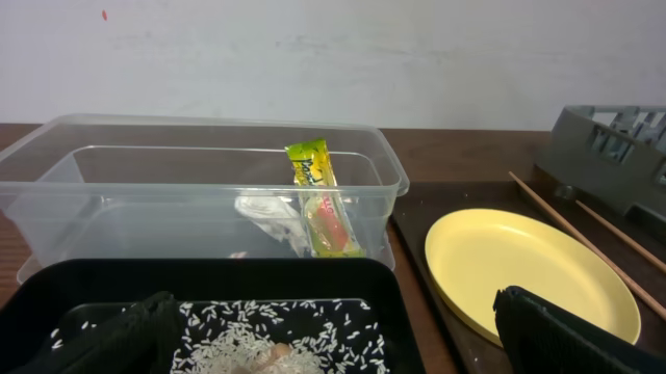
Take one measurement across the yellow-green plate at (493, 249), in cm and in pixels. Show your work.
True size ≈ 17.7 cm
Edge pixels: (433, 277), (617, 275)
Apparent size = √((617 − 433)² + (277 − 275)²) = 184 px
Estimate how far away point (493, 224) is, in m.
0.391
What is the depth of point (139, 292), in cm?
26.6
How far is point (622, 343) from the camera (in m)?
0.061
